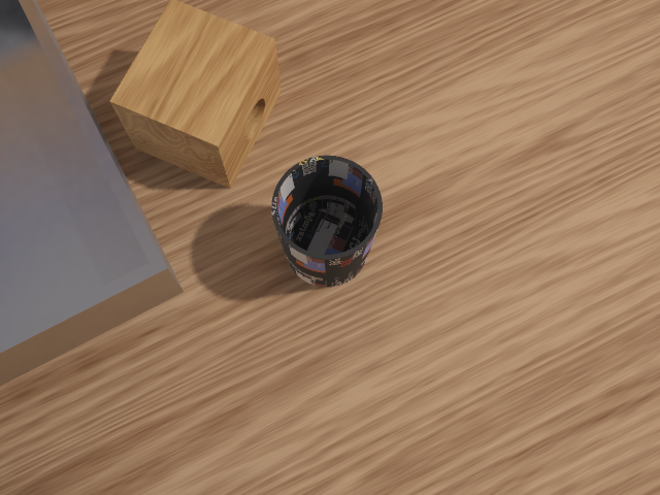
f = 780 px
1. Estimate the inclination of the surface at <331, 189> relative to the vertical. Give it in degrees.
roughly 3°
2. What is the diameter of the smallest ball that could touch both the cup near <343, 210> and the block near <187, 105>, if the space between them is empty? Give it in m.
roughly 0.037 meters
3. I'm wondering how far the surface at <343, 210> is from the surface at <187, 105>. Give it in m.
roughly 0.097 meters
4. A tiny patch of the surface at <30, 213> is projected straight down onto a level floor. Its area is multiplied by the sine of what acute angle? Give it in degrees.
roughly 90°
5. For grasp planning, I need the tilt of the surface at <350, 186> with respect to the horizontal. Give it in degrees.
roughly 87°
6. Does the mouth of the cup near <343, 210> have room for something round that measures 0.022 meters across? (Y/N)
Y
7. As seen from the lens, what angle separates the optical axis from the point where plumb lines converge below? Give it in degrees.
roughly 18°
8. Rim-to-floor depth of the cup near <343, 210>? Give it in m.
roughly 0.056 meters
